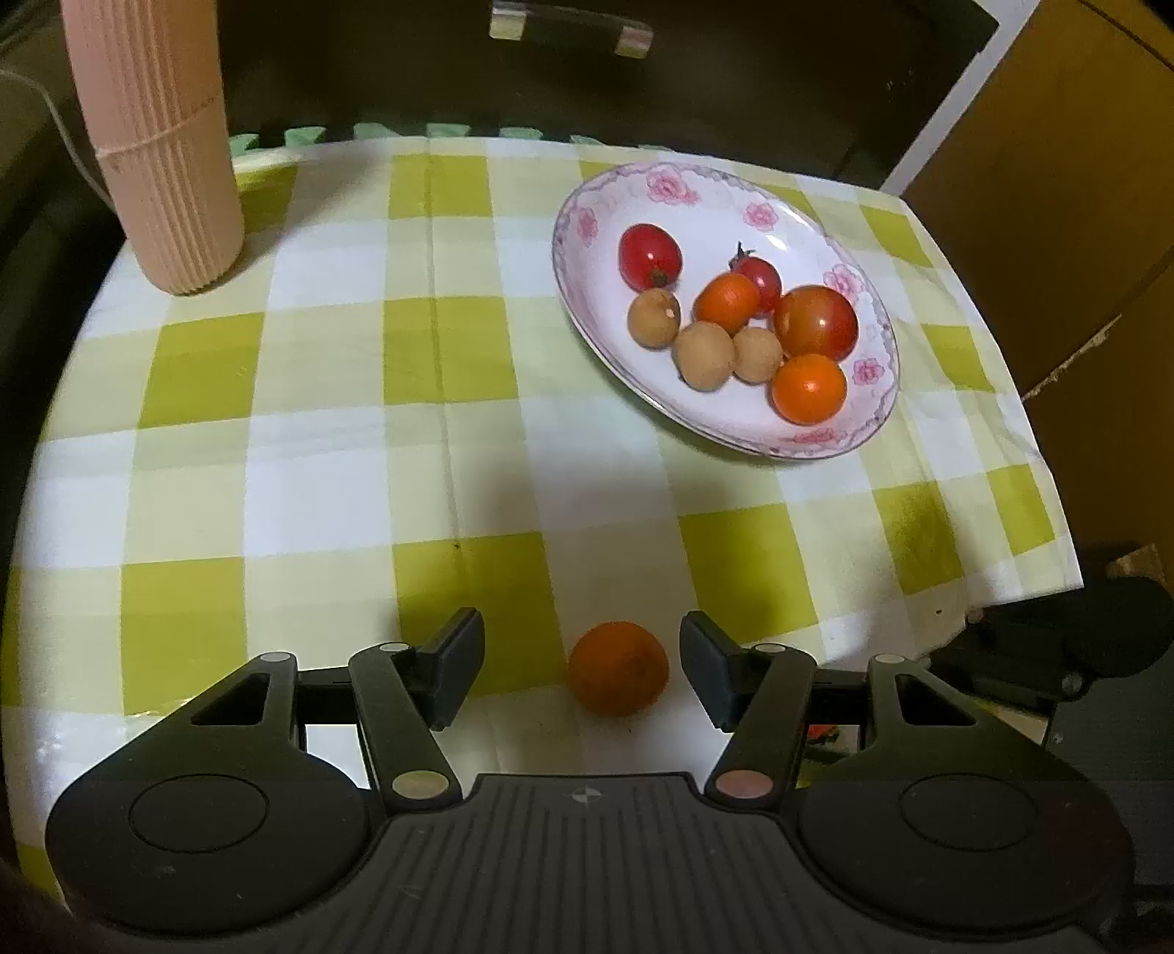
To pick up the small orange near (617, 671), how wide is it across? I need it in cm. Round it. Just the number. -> 3
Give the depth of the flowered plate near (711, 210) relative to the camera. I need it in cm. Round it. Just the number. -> 28
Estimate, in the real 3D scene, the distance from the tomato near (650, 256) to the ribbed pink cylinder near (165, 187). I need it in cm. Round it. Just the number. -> 21
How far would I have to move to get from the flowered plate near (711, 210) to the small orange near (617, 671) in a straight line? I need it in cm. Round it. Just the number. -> 25
